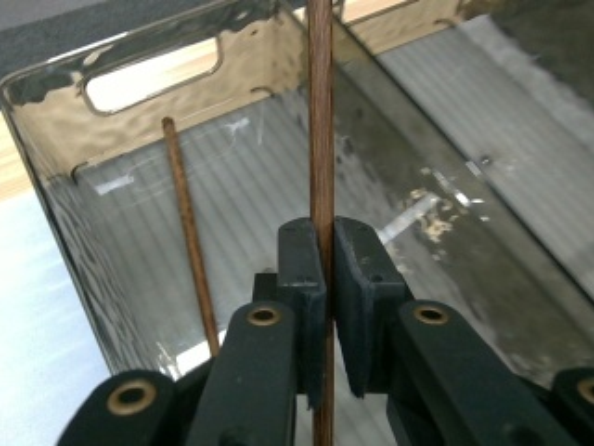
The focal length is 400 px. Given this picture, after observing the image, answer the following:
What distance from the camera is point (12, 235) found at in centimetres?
23.4

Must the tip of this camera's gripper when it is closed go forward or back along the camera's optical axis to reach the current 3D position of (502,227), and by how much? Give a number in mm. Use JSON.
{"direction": "forward", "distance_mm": 59}

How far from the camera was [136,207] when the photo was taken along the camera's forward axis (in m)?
0.246

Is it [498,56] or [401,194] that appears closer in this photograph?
[401,194]

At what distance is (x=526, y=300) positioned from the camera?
0.563 ft

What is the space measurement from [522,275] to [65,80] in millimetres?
240

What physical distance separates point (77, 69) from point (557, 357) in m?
0.266

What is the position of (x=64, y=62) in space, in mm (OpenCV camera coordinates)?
(-119, -82, 202)

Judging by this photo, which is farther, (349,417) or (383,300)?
(349,417)

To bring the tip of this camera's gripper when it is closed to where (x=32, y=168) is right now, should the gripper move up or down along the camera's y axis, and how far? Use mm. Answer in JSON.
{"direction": "up", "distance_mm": 31}

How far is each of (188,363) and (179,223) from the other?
81 mm

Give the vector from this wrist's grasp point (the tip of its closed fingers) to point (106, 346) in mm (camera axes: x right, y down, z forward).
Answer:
(-75, 36, 27)

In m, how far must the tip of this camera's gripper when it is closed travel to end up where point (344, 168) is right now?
0.150

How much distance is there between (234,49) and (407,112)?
0.406 feet

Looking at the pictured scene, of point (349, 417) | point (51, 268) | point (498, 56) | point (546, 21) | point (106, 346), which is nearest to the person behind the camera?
point (106, 346)

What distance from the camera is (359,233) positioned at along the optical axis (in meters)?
0.095

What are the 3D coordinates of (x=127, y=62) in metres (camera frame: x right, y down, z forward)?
(-0.095, -0.089, 0.221)

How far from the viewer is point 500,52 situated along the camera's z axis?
0.321m

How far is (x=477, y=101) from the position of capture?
0.302m

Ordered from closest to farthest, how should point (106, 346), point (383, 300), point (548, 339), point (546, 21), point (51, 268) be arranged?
point (383, 300) < point (106, 346) < point (548, 339) < point (51, 268) < point (546, 21)

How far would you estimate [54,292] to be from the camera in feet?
0.725

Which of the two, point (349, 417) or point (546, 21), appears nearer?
point (349, 417)

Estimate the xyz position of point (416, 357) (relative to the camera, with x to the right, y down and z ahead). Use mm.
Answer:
(18, 20, 61)

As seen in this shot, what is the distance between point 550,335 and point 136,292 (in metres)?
0.203

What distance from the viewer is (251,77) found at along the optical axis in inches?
11.06

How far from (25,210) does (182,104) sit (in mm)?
118

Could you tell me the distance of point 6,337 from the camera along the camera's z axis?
0.687ft
